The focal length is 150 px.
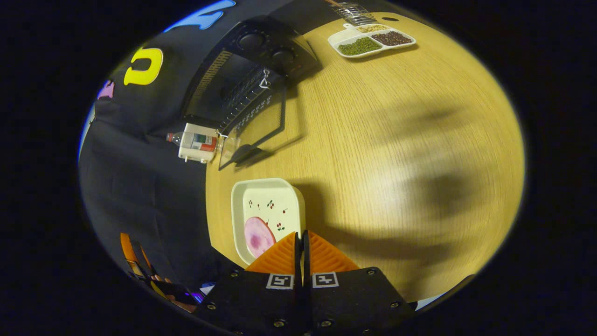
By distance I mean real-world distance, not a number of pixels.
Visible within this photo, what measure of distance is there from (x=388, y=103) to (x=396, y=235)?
162 millimetres

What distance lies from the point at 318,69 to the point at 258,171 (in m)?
0.257

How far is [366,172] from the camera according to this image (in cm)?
14.8

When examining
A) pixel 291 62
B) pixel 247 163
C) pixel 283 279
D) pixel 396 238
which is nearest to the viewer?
pixel 283 279

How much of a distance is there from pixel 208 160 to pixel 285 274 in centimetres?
64.0

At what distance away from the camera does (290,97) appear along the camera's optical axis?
0.843ft

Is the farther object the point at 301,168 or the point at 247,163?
the point at 247,163

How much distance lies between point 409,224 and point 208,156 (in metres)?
0.652

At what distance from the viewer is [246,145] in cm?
25.4

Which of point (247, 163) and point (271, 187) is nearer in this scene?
point (271, 187)

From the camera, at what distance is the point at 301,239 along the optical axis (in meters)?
0.130

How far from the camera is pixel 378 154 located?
141mm

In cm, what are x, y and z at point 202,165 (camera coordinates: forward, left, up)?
(72.1, 55.7, 3.4)

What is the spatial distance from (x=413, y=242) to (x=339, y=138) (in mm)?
161

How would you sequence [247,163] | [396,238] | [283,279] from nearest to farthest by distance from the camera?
[283,279]
[396,238]
[247,163]

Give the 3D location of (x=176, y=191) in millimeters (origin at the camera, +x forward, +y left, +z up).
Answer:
(587, 663, -123)

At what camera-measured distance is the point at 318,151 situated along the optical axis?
196mm

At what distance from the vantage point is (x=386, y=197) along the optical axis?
129mm

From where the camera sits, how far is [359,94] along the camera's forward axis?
0.158 metres

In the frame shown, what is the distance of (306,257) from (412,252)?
110 millimetres

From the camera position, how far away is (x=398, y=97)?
12.3 centimetres

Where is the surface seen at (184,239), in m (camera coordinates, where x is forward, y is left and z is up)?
(0.535, 0.613, -0.410)

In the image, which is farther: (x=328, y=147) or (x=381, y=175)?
(x=328, y=147)
